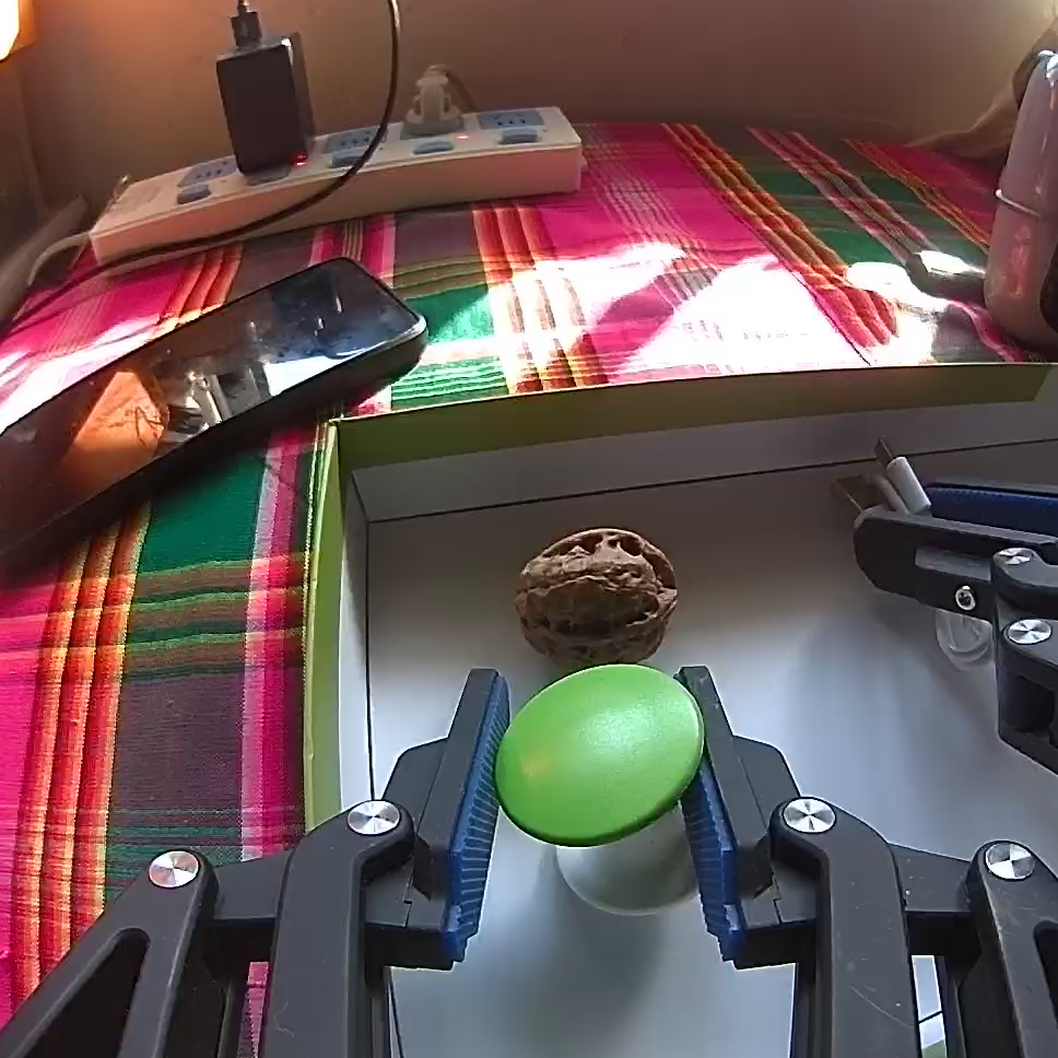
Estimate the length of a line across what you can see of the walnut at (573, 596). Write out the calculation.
Real span ≈ 3.1 cm
Endpoints: (516, 596), (676, 596)
Span in the image = 676 − 516 = 160 px
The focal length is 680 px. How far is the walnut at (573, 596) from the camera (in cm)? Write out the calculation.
Distance = focal length × real span ÷ span in the image = 680 × 3.1 ÷ 160 = 13.2 cm
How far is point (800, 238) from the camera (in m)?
0.28
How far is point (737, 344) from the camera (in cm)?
21.9
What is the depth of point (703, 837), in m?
0.08
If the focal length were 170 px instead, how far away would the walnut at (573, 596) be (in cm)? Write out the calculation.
Distance = focal length × real span ÷ span in the image = 170 × 3.1 ÷ 160 = 3.3 cm
